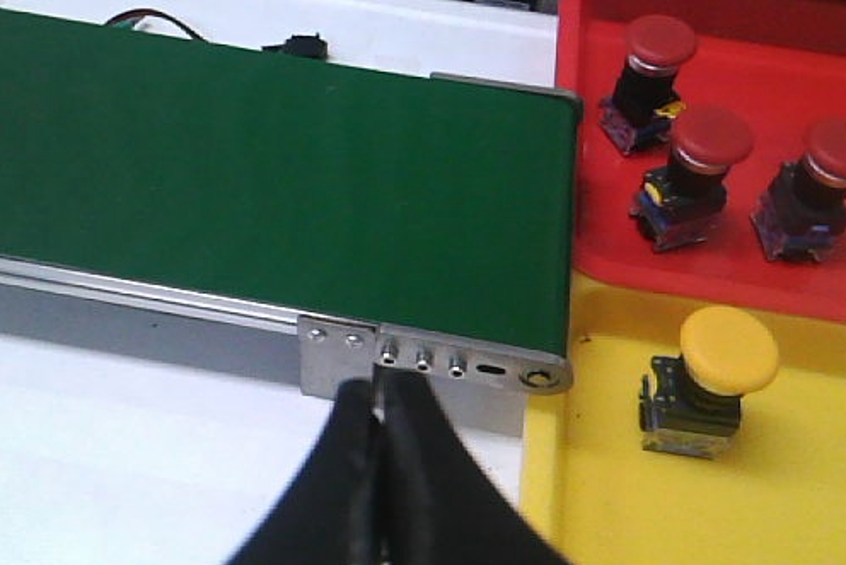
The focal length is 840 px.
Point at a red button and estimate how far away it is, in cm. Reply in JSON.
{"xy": [662, 40], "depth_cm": 44.2}
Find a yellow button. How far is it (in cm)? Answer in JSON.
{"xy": [730, 352], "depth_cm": 33.0}
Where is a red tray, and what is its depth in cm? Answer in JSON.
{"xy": [792, 57], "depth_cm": 55.4}
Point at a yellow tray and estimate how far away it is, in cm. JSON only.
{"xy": [787, 538], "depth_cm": 36.3}
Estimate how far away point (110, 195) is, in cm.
37.6
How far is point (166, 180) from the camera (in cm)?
38.3
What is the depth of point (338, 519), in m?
0.08
